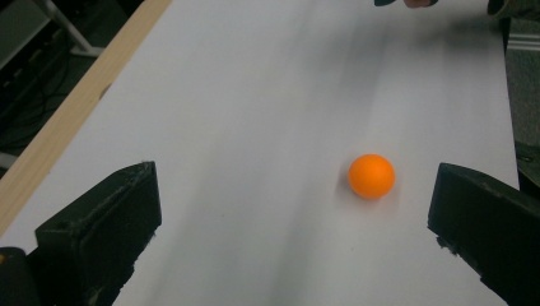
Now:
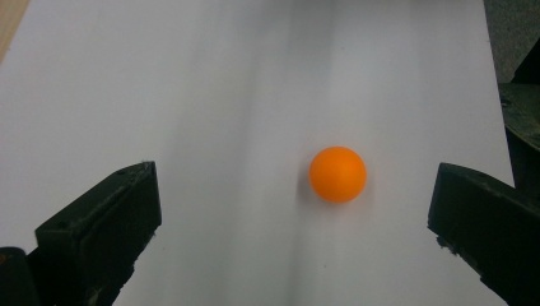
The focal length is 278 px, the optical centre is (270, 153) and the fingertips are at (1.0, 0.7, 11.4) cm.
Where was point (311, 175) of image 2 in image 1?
[349, 174]
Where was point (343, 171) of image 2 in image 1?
[375, 172]
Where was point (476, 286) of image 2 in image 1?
[479, 285]
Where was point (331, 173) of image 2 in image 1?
[365, 173]
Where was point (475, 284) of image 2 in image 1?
[478, 284]
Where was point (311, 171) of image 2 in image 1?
[349, 171]
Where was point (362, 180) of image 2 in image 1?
[391, 181]
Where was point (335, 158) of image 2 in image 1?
[369, 162]
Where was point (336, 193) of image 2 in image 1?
[369, 187]
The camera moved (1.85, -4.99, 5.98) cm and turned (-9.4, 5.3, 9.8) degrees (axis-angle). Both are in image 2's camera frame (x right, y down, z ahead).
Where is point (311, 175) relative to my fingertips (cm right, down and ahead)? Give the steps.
In image 1: (349, 174)
Lens distortion: small
Without the rotation = (349, 174) rotated by (9.4, -5.3, -9.8) degrees = (321, 117)
Parallax in y = 117 - 175 = -58 px
Pixels from centre = 117 - 153 = -36 px
Depth = (focal length * move down - pixels from centre * move ahead) / parallax = (278 * (-4.99) - (-36) * 5.98) / (-58) = (-1387.22 - (-215.28)) / (-58) = -1171.94 / (-58) = 20.2 cm
Right of the camera = (x - centre x) * depth / focal length = (311 - 270) * 20.2 / 278 = 3.0 cm
Down from the camera = (y - centre y) * depth / focal length = (175 - 153) * 20.2 / 278 = 1.6 cm
Offset = (right, down, depth) - fingertips = (3.0, 1.6, 20.2) - (1.0, 0.7, 11.4) = (2.0, 0.9, 8.8) cm
Between the fingers? no
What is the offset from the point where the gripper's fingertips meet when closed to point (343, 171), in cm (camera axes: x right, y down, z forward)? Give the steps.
In image 1: (375, 172)
Lens distortion: small
Without the rotation = (375, 172) rotated by (9.4, -5.3, -9.8) degrees = (345, 111)
Parallax in y = 111 - 171 = -60 px
Pixels from centre = 111 - 153 = -42 px
Depth = (focal length * move down - pixels from centre * move ahead) / parallax = (278 * (-4.99) - (-42) * 5.98) / (-60) = (-1387.22 - (-251.16)) / (-60) = -1136.06 / (-60) = 18.9 cm
Right of the camera = (x - centre x) * depth / focal length = (343 - 270) * 18.9 / 278 = 5.0 cm
Down from the camera = (y - centre y) * depth / focal length = (171 - 153) * 18.9 / 278 = 1.2 cm
Offset = (right, down, depth) - fingertips = (5.0, 1.2, 18.9) - (1.0, 0.7, 11.4) = (4.0, 0.5, 7.5) cm
Between the fingers? no
